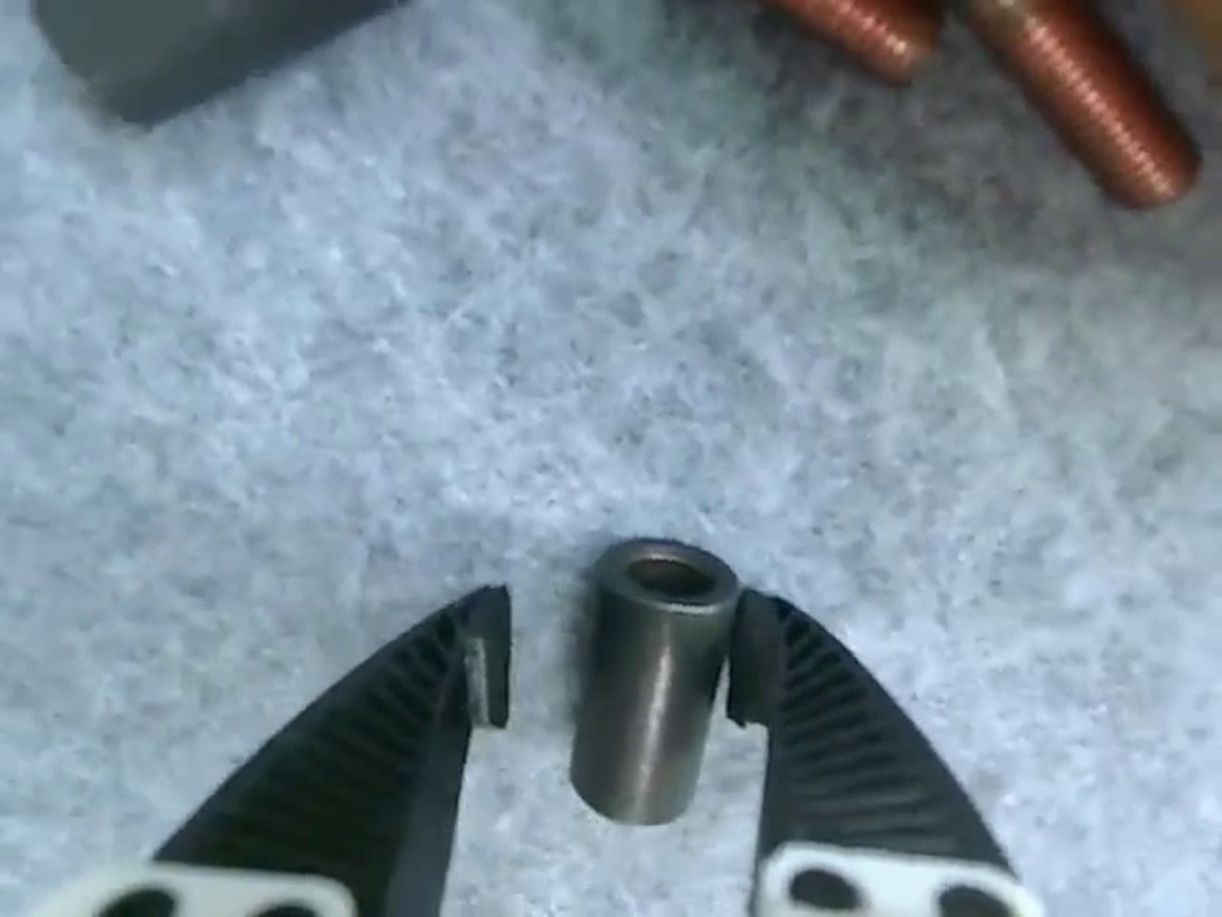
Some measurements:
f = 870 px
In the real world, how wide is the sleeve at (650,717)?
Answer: 19 mm
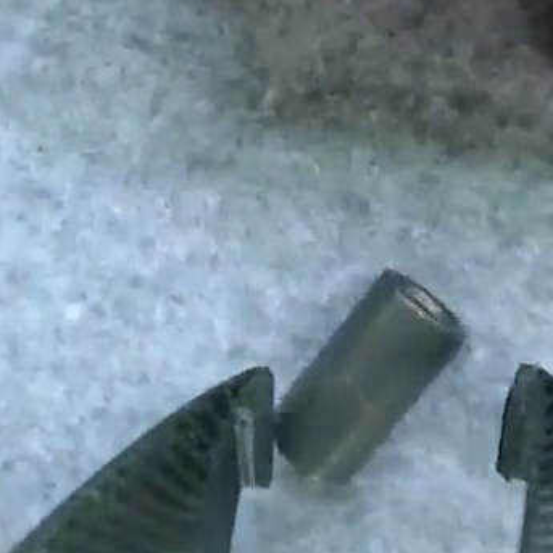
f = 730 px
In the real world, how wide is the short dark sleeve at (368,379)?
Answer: 19 mm
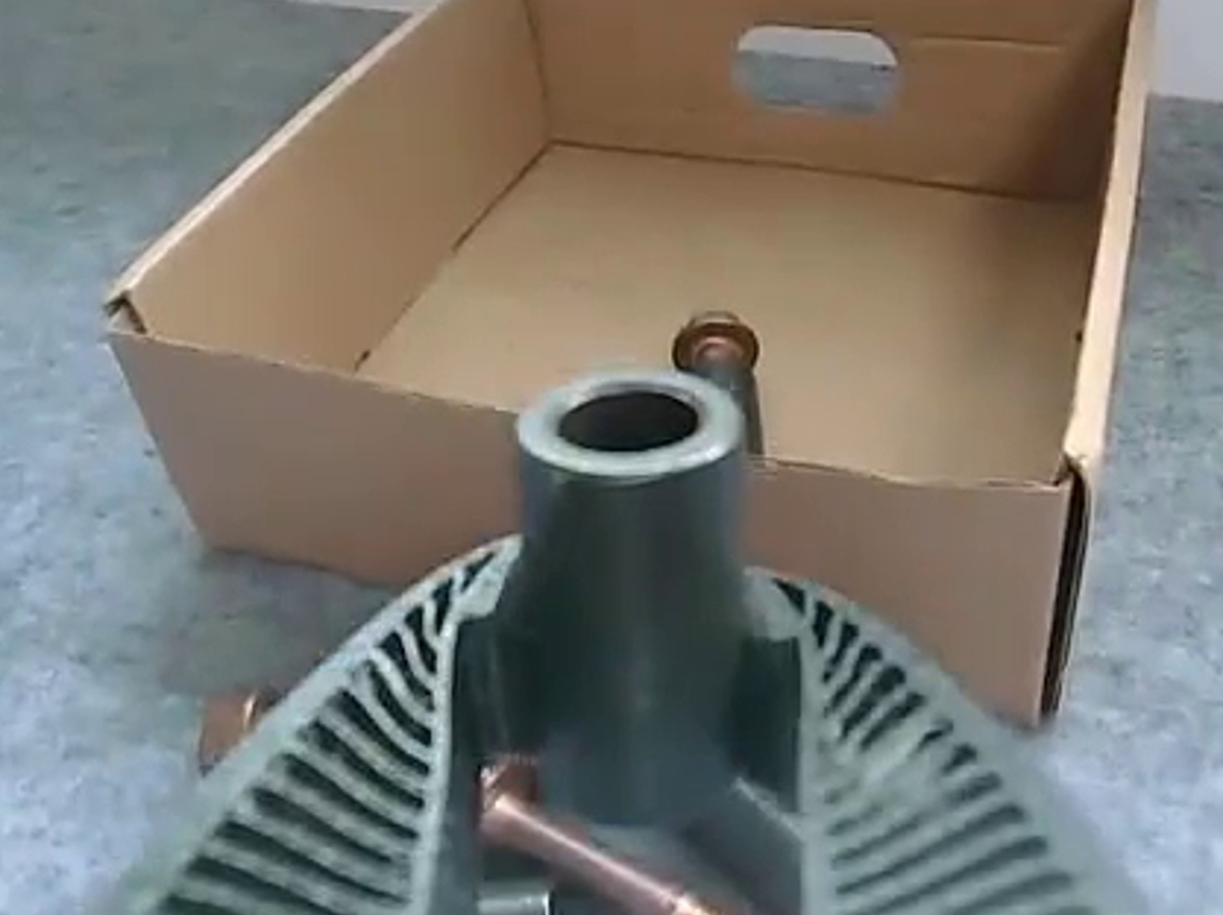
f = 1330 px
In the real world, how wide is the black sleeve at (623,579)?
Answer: 20 mm
